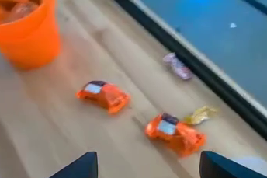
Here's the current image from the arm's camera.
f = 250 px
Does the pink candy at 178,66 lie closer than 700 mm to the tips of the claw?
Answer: yes
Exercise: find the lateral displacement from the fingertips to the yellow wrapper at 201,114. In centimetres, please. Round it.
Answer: 10 cm right
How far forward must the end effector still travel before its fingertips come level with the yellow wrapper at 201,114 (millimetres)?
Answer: 278 mm
